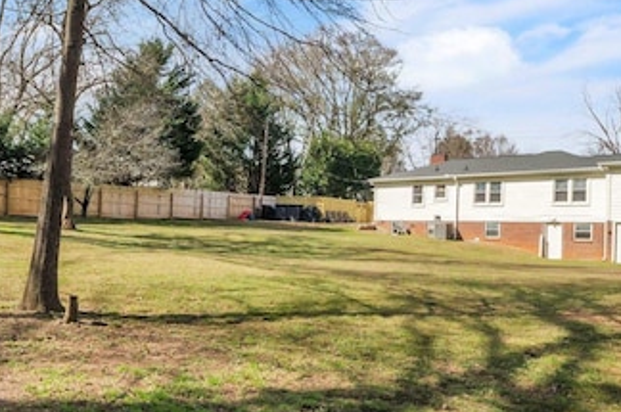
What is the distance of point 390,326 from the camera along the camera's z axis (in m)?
7.39

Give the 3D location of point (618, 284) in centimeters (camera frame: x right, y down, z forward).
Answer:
(646, 166, 1274)

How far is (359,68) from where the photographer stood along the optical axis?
6.91 meters

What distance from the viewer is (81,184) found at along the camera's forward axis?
28.5 metres

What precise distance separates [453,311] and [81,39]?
615 centimetres

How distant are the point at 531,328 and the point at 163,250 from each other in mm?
11350

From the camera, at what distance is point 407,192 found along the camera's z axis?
34064 millimetres

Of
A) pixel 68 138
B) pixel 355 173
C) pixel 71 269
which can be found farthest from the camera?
pixel 355 173

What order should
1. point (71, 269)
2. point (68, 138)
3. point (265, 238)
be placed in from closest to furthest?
point (68, 138)
point (71, 269)
point (265, 238)

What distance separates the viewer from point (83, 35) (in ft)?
24.0

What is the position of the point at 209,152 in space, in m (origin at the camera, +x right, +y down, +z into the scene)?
(-7.36, -3.87, 43.54)

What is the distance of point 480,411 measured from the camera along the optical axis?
4.66 m

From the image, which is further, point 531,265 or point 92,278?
point 531,265

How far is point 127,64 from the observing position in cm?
846

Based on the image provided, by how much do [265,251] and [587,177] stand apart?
642 inches

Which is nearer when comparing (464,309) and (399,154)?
(464,309)

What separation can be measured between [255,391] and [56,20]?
7115 mm

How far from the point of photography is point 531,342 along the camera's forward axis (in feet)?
23.1

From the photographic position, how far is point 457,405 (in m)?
4.77

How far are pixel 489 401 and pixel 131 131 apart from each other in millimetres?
26083

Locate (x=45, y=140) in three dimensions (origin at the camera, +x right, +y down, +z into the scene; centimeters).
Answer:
(-1192, -290, 2663)

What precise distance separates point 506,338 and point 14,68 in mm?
30393

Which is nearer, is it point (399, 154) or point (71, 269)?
point (71, 269)
